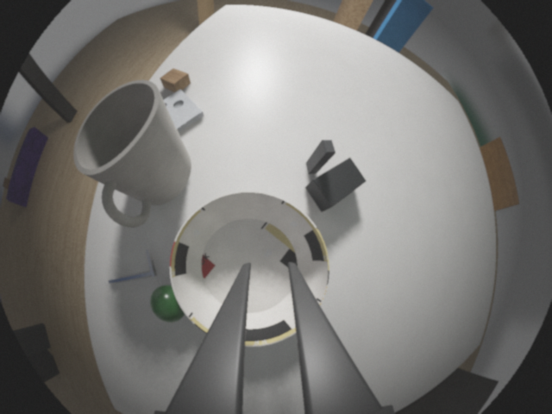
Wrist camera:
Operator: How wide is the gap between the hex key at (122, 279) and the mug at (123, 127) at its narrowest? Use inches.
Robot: roughly 1.4 inches
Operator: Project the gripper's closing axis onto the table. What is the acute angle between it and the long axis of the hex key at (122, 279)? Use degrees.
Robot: roughly 17°
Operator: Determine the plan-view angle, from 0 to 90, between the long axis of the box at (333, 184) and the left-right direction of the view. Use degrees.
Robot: roughly 33°
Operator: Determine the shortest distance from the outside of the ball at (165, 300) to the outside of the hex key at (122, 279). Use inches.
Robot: roughly 0.6 inches
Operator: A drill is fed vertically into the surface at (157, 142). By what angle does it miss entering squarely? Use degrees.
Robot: roughly 89°
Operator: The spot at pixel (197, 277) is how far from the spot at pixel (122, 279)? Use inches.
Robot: roughly 4.1 inches
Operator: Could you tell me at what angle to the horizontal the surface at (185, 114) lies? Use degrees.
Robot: roughly 0°
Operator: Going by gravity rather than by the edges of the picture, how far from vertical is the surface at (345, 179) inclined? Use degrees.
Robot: roughly 90°
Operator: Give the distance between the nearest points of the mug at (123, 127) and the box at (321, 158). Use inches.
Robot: roughly 5.4 inches
